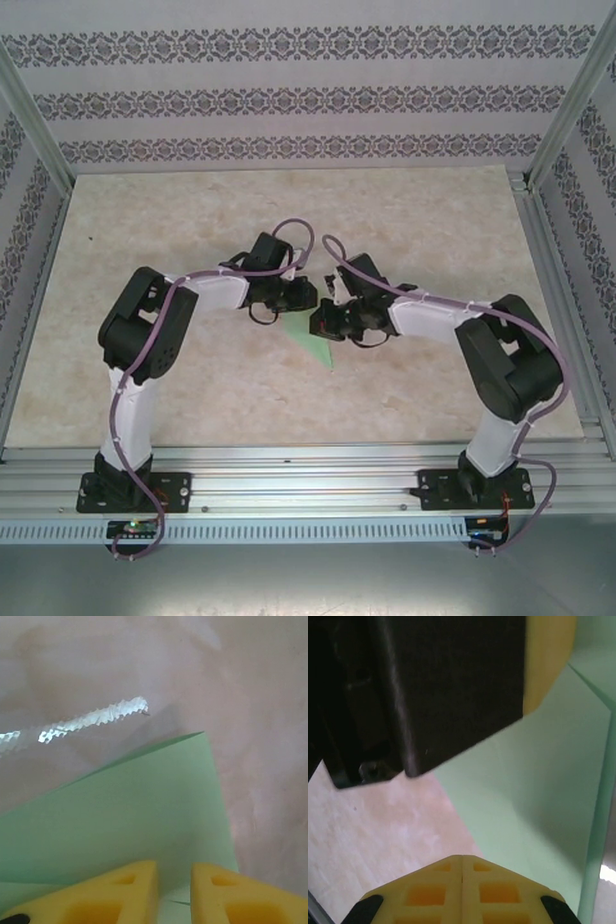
Say the move that gets the fingers lined up with the bright glint at (67, 725).
left: 2.4 cm, up: 4.1 cm

Measure how far the paper at (113, 818) is from the gripper's fingertips.
2.3 cm

